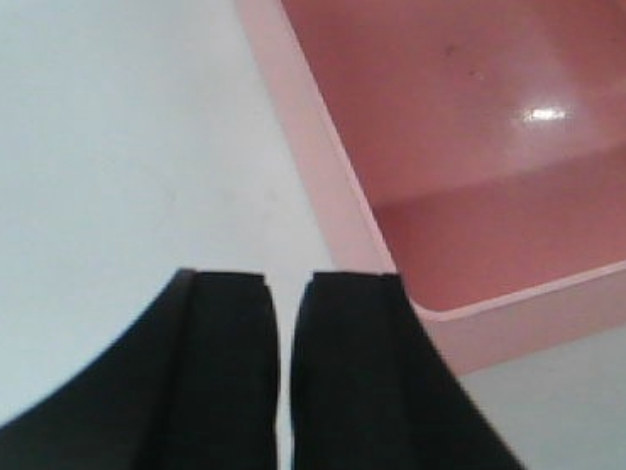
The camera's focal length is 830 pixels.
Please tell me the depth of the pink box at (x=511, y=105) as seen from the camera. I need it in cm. 42.4 cm
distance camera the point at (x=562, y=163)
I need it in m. 0.410 m
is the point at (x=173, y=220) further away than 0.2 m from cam yes
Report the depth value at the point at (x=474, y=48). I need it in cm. 43.9 cm
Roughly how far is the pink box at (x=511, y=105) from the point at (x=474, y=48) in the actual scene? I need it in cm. 4.0 cm
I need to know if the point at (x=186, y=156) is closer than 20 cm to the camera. no
